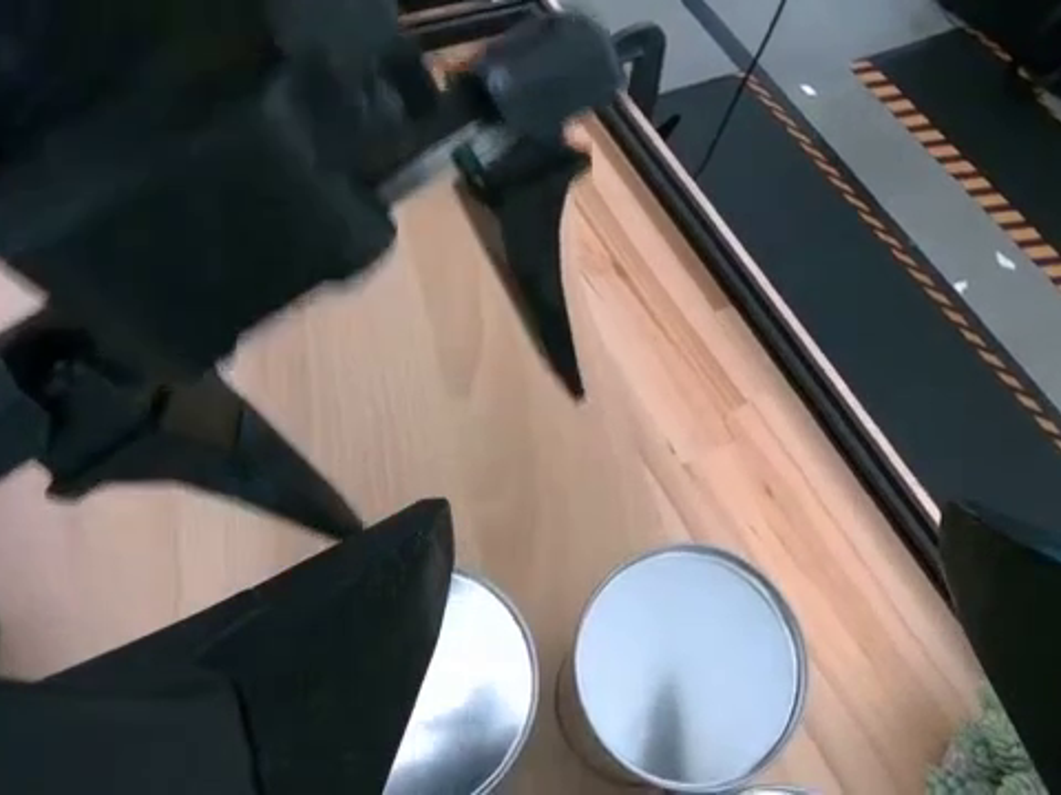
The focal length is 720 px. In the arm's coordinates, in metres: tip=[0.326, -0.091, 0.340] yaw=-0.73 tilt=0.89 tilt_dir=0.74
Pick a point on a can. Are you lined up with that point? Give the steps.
Can: at (681, 676)
Spot straight below the gripper: (628, 656)
Error right in the picture ≈ 0.015 m
Error up in the picture ≈ -0.004 m
Picture right, in the arm's axes = (cos(yaw), sin(yaw)) = (cos(-0.73), sin(-0.73)) = (0.745, -0.667)
Picture up, in the arm's axes = (-sin(yaw), cos(yaw)) = (0.667, 0.745)
Move = error right × picture right + error up × picture up = 0.015 × (0.745, -0.667) + (-0.004) × (0.667, 0.745) = (0.009, -0.013) m
Goal = tip + move = (0.326, -0.091) + (0.009, -0.013) = (0.335, -0.104) m
Length of the move = √(0.009² + (-0.013)²) = 0.016 m
Lined up (within 0.02 m)? 0.016 < 0.02, so yes
